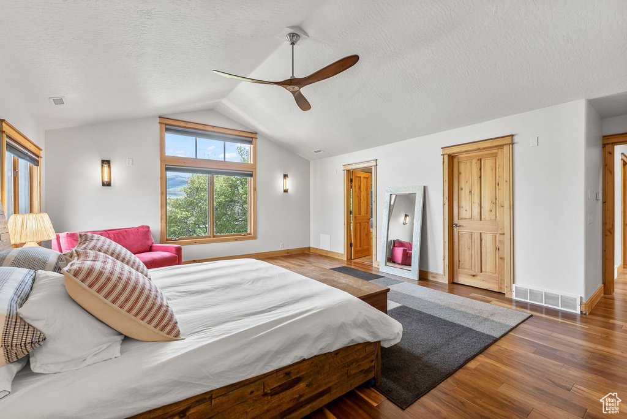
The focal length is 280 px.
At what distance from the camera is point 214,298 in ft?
5.92

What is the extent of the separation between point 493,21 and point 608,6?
762mm

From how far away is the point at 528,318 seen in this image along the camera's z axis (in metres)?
3.03

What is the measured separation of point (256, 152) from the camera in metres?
6.32

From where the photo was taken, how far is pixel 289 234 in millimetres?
6859

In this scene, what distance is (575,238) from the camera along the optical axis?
3.17 meters

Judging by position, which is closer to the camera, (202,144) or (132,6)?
(132,6)

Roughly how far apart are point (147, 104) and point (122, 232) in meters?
2.01

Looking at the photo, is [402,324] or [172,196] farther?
[172,196]

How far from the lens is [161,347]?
1.23 meters

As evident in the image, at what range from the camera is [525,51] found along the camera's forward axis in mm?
2699

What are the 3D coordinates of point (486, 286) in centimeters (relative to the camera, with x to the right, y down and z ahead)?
(247, 110, 402)

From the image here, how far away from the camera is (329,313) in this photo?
1.62 metres

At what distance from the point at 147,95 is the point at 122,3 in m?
2.19

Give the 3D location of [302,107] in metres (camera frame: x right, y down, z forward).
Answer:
(-0.13, -1.20, 3.33)

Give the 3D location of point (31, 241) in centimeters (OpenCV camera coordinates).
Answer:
(-261, 30, 262)

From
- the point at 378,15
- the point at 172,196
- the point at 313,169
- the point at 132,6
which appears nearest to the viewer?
the point at 132,6

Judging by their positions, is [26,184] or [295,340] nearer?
[295,340]

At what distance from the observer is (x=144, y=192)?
16.5ft

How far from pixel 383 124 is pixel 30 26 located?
4114mm

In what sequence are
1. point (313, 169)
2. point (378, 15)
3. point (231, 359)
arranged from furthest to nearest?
point (313, 169) → point (378, 15) → point (231, 359)

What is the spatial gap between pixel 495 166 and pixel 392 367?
3.21 m

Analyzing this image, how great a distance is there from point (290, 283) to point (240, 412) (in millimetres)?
965
